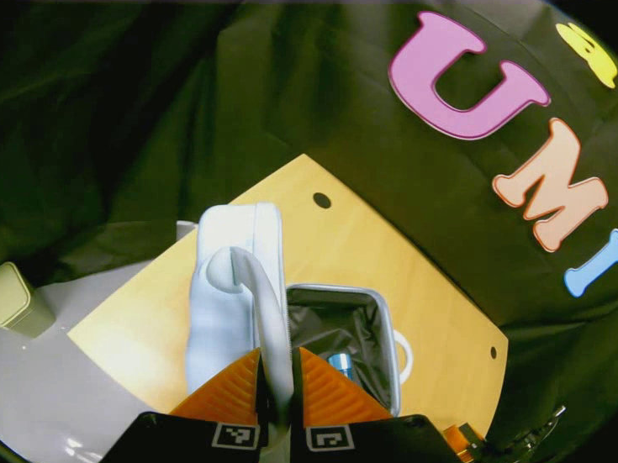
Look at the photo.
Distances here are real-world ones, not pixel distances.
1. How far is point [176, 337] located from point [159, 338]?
2.8 cm.
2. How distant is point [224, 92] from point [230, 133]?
16.9 cm.
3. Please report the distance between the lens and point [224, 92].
68.7 cm.
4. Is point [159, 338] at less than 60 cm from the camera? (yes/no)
Yes.
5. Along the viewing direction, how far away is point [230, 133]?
81.9 cm.
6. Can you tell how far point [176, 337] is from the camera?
33.5 cm.
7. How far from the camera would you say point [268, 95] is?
69.0 cm.
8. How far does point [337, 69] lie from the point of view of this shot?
54.3 cm.
